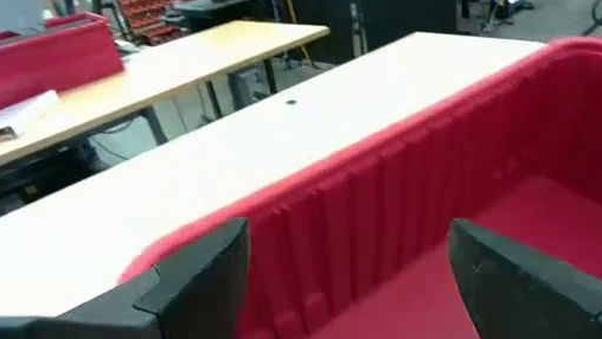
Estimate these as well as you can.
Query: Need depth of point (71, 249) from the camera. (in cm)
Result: 63 cm or so.
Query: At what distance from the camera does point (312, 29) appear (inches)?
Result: 66 in or so.
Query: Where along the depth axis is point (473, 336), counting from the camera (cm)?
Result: Estimated at 38 cm.
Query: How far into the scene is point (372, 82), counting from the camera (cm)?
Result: Its depth is about 101 cm.
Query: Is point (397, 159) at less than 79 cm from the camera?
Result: Yes
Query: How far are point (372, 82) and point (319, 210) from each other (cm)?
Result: approx 77 cm
